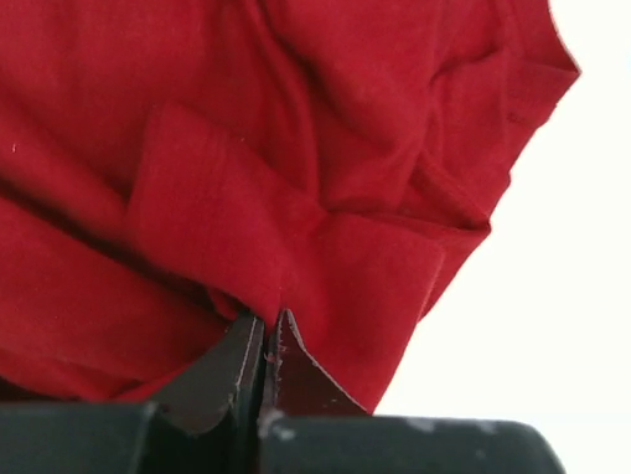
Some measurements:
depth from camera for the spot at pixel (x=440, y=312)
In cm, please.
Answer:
In camera coordinates, the spot at pixel (x=440, y=312) has a depth of 24.5 cm.
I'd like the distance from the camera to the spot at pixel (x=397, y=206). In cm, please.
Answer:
The camera's distance to the spot at pixel (x=397, y=206) comes out to 19.2 cm.
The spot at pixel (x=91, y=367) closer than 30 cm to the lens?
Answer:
Yes.
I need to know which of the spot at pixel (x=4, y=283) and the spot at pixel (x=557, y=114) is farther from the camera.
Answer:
Between the spot at pixel (x=4, y=283) and the spot at pixel (x=557, y=114), the one lying at greater depth is the spot at pixel (x=557, y=114).
